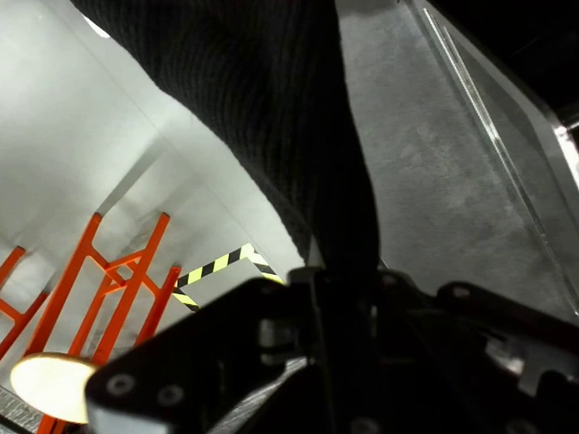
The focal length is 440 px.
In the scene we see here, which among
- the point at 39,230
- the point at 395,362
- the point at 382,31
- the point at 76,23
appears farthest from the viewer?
the point at 39,230

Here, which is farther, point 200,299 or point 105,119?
point 200,299

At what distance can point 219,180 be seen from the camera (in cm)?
163.5

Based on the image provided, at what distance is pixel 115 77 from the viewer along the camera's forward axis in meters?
1.394

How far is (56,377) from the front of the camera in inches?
47.50

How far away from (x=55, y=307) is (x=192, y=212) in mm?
596

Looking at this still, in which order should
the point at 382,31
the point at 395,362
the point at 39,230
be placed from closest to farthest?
the point at 395,362 < the point at 382,31 < the point at 39,230

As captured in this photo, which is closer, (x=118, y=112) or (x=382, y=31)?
(x=382, y=31)

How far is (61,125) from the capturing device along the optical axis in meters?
1.495

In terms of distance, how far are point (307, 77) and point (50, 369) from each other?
4.344ft

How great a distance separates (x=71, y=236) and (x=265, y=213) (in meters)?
0.837

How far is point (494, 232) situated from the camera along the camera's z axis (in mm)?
583

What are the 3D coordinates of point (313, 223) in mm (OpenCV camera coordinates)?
(8, 2, 146)

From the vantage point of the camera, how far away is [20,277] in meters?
1.975

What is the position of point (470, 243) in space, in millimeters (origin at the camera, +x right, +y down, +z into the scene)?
(235, 35, 597)

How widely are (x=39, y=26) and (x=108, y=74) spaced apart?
233 mm

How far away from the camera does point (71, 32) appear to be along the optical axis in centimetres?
130.7

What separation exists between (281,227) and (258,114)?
1.618 metres

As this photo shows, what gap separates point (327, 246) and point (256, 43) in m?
0.073

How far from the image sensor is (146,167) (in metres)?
1.601

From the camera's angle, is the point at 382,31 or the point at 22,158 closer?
the point at 382,31

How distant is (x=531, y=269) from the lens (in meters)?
0.611

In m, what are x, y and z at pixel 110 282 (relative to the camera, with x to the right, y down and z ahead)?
(-0.768, 0.280, 1.843)
